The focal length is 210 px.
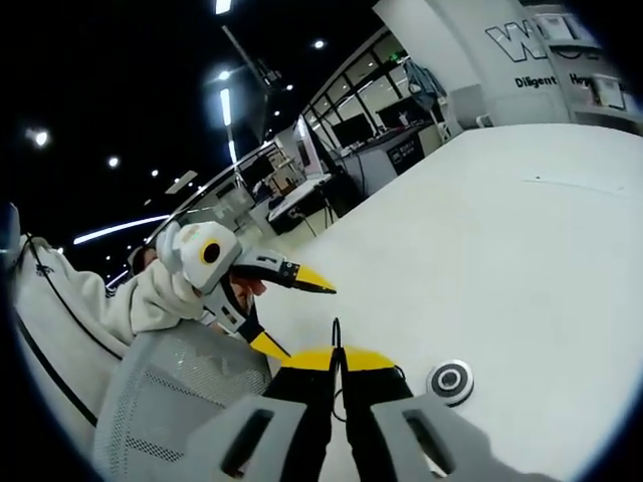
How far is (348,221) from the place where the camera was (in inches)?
23.70

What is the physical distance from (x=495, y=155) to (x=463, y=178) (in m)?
0.175

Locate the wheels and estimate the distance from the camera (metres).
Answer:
[449,382], 0.127 metres

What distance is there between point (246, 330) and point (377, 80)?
4.227 meters

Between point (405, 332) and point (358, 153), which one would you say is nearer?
point (405, 332)

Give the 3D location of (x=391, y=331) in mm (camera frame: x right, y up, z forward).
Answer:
(69, -100, 229)

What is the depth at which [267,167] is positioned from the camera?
3.411 m

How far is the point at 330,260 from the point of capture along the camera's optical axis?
46.0 centimetres

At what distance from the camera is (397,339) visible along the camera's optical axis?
0.215 meters

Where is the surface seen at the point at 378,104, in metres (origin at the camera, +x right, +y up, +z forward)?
(0.865, 2.694, 3.317)

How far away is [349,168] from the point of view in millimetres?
2445

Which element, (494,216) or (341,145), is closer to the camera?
(494,216)

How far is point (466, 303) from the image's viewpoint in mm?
198

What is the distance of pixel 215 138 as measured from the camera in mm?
3457

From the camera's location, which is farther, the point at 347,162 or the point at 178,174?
the point at 178,174

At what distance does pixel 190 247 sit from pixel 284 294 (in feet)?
0.932

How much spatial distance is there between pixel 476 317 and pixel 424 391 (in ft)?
0.304

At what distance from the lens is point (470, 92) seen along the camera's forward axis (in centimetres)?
137.2
